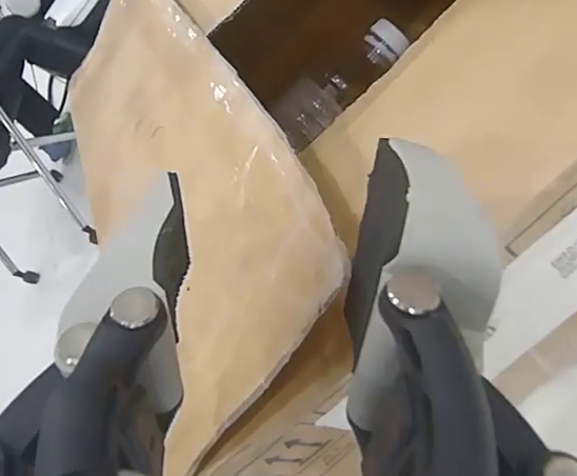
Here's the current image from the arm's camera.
Which is nearer in depth, the spot at (552, 249) or the spot at (474, 470)?
Answer:
The spot at (474, 470).
What is the direct line distance between the spot at (38, 199) and the spot at (142, 260)? I need it in m.
Answer:
Roughly 2.514 meters.
Calculate the distance from the spot at (57, 450) to the spot at (30, 297). I need it in m.
Answer:
Roughly 2.239 meters.
Work out how far the spot at (474, 470) is from the spot at (552, 249). I need it in m.
Answer:
Roughly 0.105 meters.
